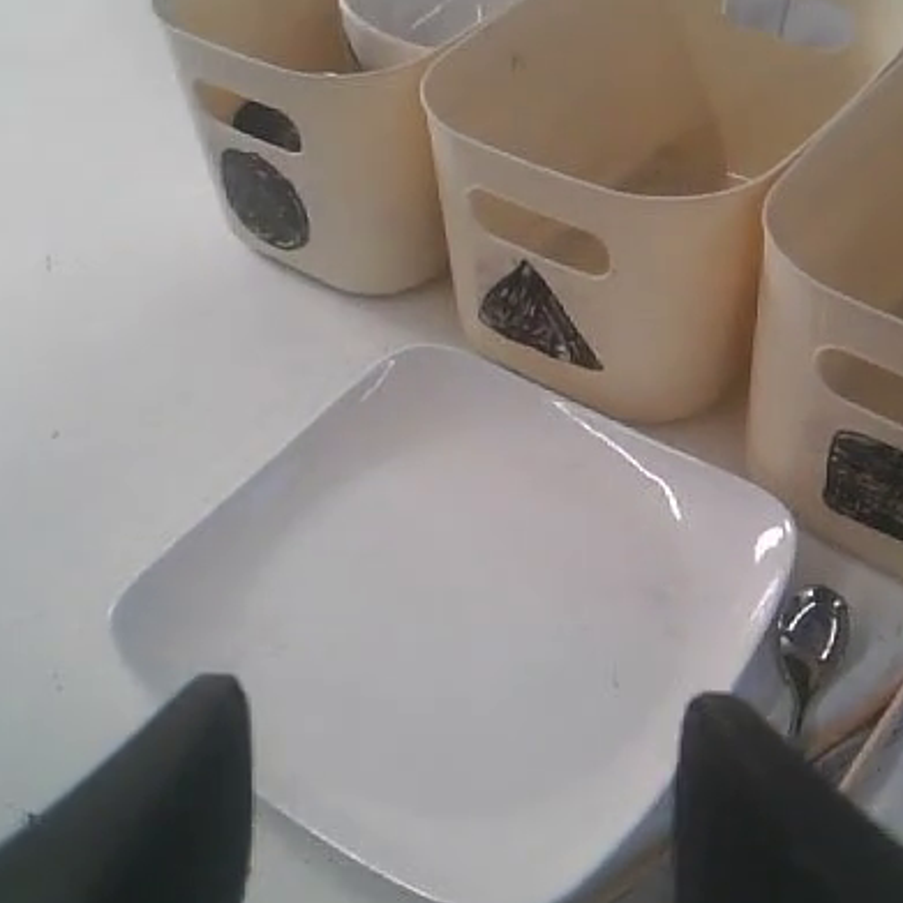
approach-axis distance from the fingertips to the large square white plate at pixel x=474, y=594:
34.3 cm
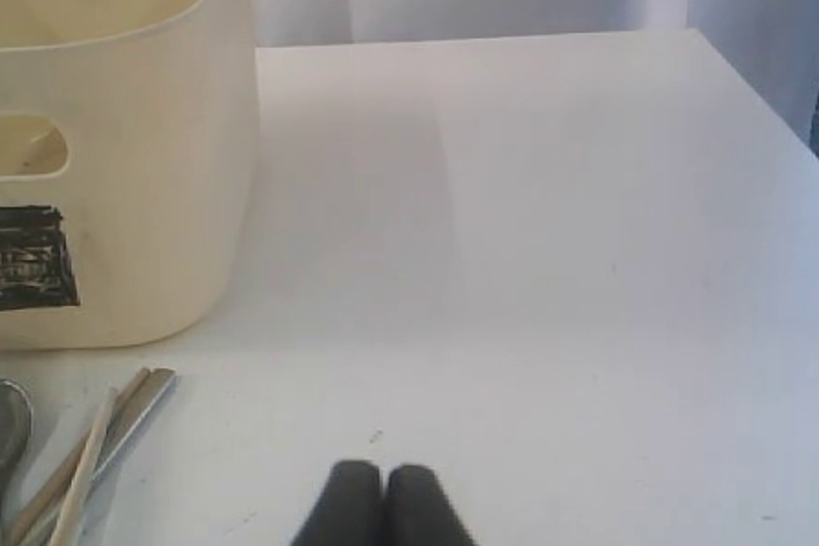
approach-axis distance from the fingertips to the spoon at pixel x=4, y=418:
21.0 cm
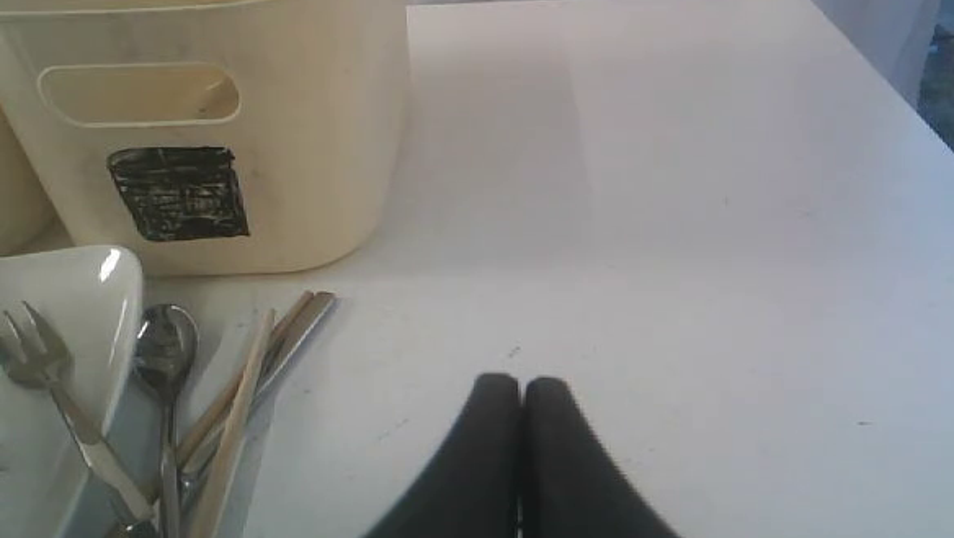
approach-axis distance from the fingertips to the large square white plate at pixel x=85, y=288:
22.4 cm
